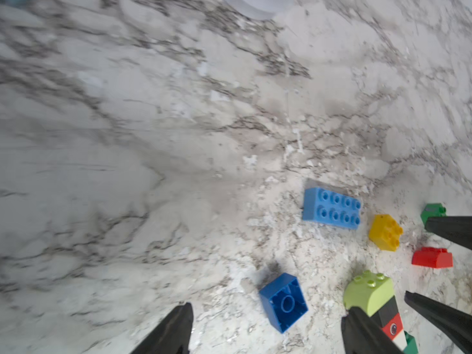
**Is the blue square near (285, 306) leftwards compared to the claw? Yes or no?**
No

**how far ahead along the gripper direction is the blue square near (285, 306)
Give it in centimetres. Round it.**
Around 7 centimetres

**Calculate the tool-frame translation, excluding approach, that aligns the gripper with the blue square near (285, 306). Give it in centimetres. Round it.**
2 centimetres to the right and 8 centimetres down

